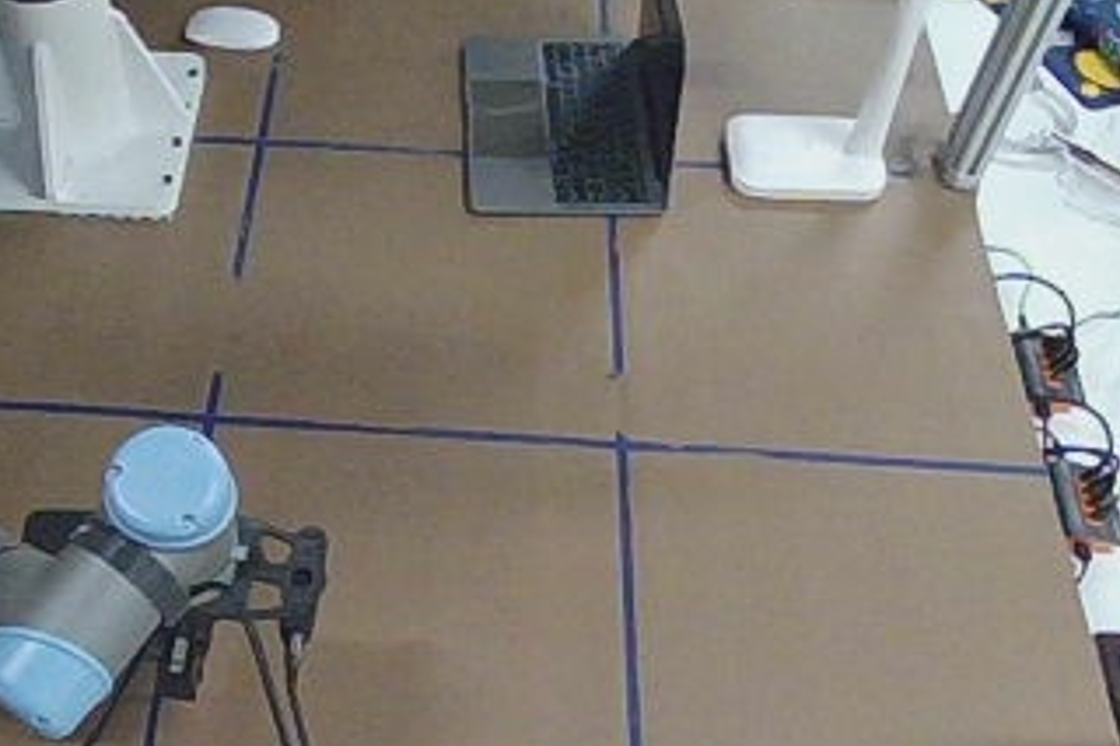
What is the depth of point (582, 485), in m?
1.213
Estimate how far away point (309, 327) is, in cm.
132.2
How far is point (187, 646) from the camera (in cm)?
96.0
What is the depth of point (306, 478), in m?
1.217
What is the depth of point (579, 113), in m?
1.502
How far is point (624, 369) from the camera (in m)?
1.291
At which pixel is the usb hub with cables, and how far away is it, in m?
(1048, 351), 1.390 m
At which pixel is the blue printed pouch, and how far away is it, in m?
(1118, 33), 1.719 m
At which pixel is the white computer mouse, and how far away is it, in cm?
(211, 26), 157.8 cm
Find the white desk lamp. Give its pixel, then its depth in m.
(845, 155), 1.440 m
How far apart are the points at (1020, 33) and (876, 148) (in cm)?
18.6
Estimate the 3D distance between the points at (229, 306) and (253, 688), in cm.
43.6
